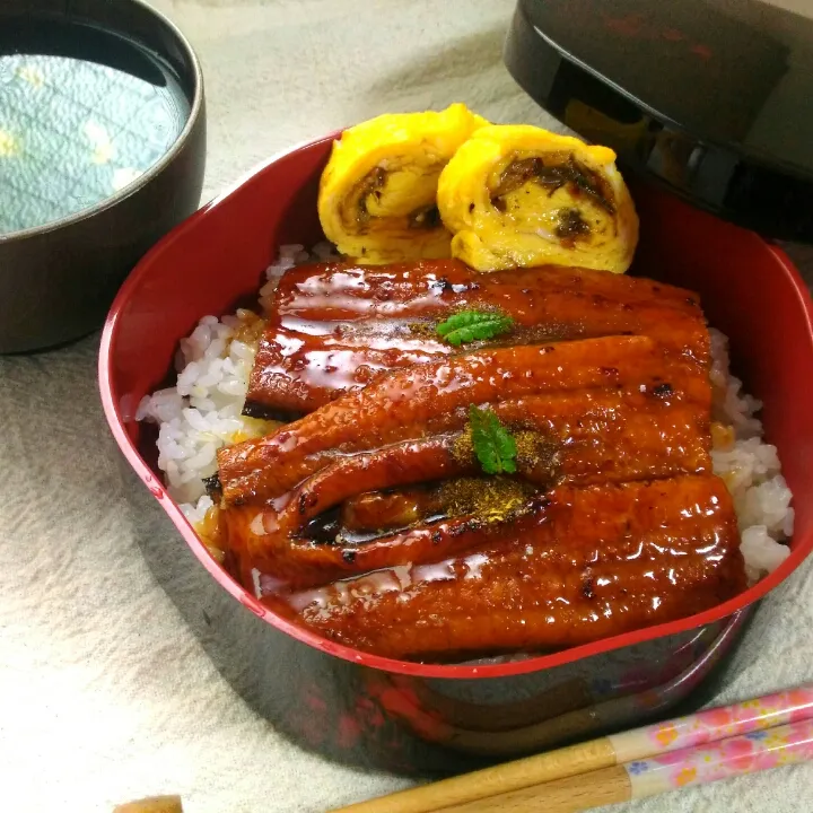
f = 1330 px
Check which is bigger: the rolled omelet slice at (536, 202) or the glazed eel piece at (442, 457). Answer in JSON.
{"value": "glazed eel piece"}
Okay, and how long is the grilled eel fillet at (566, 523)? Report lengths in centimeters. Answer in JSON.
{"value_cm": 9.4}
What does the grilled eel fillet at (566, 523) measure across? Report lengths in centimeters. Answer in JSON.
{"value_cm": 5.9}
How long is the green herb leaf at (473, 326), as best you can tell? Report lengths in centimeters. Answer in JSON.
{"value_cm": 1.6}
